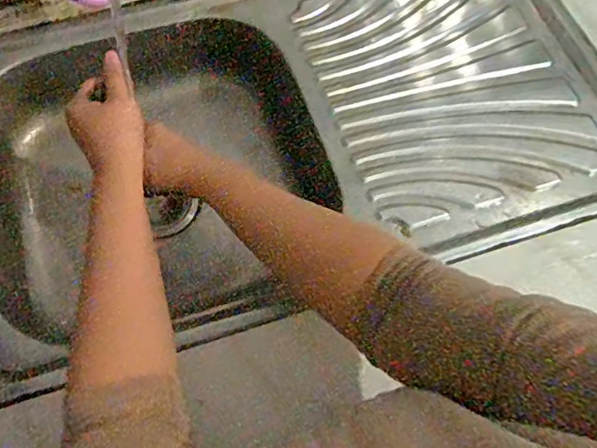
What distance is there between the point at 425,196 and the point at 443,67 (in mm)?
193

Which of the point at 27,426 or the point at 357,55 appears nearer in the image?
the point at 27,426

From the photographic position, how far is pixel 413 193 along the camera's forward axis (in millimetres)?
575

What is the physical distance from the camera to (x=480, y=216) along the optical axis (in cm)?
58.3

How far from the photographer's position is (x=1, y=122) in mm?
569

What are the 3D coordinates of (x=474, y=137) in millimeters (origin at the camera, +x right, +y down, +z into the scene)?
(193, -101, 619)

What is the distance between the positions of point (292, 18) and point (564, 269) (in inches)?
15.51

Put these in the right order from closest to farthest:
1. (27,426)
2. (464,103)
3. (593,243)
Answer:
(27,426) → (593,243) → (464,103)

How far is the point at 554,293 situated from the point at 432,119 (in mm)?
216

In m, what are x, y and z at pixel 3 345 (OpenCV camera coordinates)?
(-0.272, 0.112, 0.467)

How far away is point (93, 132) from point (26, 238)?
0.23 m

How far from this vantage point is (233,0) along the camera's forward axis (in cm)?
61.1

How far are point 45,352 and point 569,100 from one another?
628 mm

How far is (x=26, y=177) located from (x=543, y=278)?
0.57 meters

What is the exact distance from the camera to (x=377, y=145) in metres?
0.59

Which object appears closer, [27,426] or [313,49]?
[27,426]

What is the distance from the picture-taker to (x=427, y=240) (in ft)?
1.85

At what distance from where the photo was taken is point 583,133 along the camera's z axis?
2.085 ft

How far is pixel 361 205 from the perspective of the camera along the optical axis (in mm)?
572

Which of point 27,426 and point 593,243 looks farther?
point 593,243

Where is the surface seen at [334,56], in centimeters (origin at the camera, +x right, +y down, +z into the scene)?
(4.1, -20.2, 62.3)

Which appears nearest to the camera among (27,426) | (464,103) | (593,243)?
(27,426)

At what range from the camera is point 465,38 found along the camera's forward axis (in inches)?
26.49
